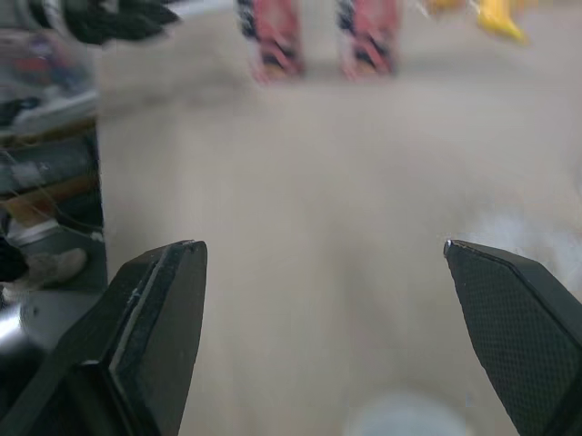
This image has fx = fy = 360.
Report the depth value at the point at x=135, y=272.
0.071 metres.

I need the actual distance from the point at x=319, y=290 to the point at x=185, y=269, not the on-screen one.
0.141 metres.

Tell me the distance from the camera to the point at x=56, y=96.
0.848 metres.

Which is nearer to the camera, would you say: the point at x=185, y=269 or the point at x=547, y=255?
The point at x=185, y=269.

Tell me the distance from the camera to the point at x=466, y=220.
0.230 metres.

